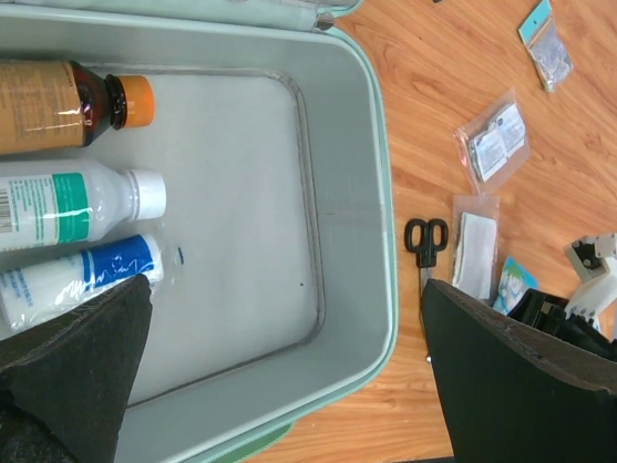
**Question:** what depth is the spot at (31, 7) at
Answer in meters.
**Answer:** 0.189 meters.

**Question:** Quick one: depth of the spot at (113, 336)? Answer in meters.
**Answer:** 0.115 meters.

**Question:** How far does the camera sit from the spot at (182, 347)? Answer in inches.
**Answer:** 12.3 inches.

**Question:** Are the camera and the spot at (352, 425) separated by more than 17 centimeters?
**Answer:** Yes.

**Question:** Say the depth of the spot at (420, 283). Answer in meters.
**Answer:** 0.471 meters.

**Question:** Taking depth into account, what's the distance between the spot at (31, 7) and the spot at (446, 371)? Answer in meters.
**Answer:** 0.207 meters.

